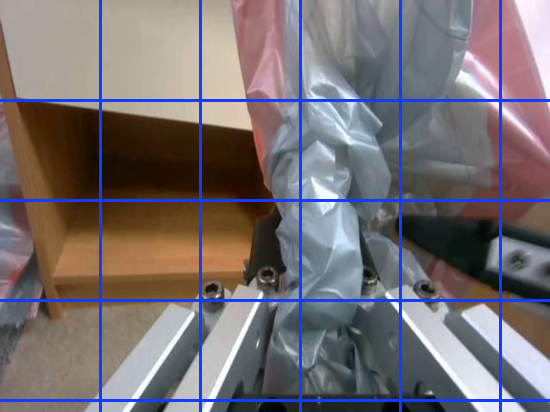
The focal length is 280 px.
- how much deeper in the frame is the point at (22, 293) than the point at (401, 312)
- My estimate is 12.0 inches.
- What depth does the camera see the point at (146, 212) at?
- It's 21.2 inches away.
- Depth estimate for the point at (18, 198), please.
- Somewhere near 14.6 inches.
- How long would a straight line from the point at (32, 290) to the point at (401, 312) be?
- I'd say 19.3 inches.
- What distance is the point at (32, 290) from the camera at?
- 15.2 inches or so.
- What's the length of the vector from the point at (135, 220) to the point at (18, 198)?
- Just about 6.8 inches.
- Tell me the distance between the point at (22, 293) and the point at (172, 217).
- Somewhere around 9.3 inches.
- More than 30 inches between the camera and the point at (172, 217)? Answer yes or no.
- no
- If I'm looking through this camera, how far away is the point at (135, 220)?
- It's about 20.4 inches away.
